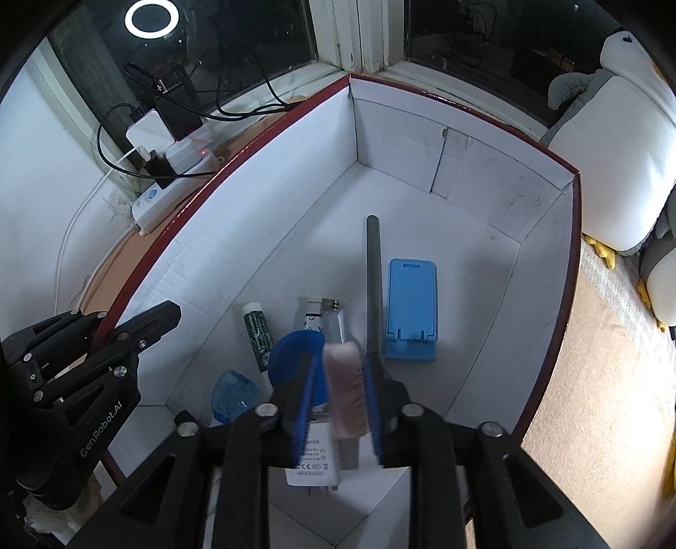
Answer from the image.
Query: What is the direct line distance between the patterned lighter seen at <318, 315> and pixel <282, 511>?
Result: 157 mm
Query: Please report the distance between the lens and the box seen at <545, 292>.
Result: 105 mm
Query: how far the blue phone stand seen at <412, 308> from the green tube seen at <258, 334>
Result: 112 mm
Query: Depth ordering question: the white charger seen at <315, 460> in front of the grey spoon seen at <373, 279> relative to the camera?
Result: Yep
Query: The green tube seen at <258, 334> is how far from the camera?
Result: 176 mm
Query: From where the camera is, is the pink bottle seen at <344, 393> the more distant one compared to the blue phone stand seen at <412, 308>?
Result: Nope
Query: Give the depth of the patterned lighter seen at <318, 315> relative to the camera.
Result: 182 mm
